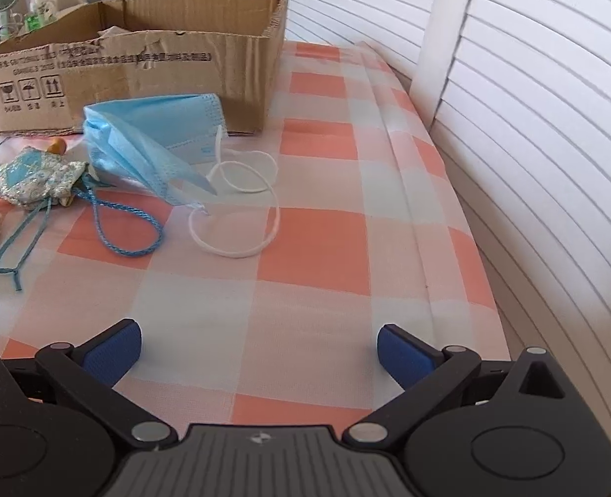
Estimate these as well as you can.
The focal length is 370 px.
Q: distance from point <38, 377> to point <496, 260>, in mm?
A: 364
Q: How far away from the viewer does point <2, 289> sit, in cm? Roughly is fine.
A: 14
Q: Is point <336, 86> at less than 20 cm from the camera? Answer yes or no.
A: no
